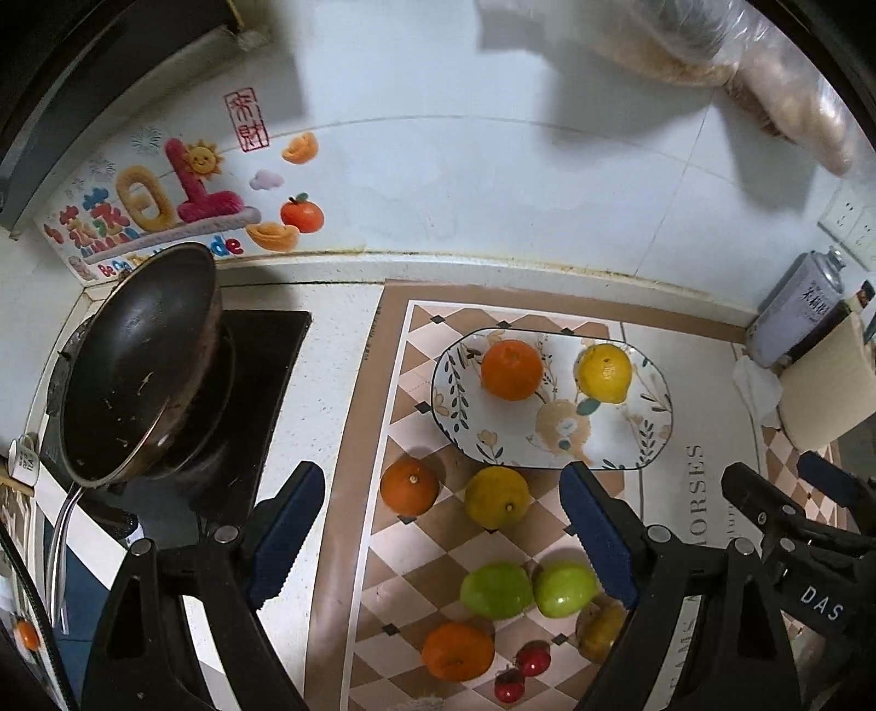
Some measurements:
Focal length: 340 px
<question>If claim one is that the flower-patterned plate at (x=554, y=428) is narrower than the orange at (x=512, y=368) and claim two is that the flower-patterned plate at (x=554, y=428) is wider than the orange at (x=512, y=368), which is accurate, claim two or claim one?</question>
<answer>claim two</answer>
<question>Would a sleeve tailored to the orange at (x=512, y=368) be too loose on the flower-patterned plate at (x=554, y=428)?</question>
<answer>no</answer>
